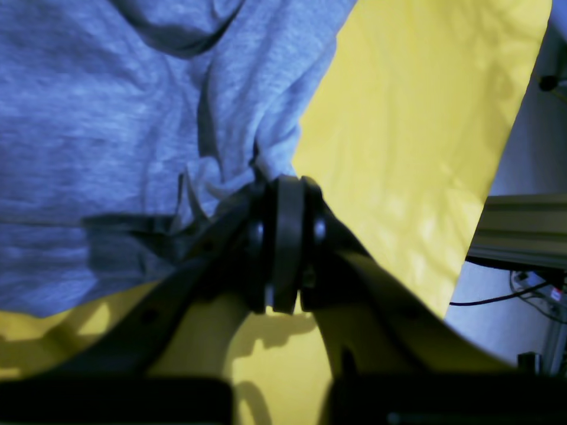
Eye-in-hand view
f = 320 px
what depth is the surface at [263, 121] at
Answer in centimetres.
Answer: 16.5 centimetres
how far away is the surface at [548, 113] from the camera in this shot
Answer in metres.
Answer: 1.637 metres
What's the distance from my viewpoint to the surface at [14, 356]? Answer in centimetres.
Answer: 14.9 centimetres
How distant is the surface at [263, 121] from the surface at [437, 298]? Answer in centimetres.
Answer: 20.8 centimetres
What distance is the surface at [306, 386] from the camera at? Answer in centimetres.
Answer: 21.6 centimetres
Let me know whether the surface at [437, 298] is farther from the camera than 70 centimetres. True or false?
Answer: false
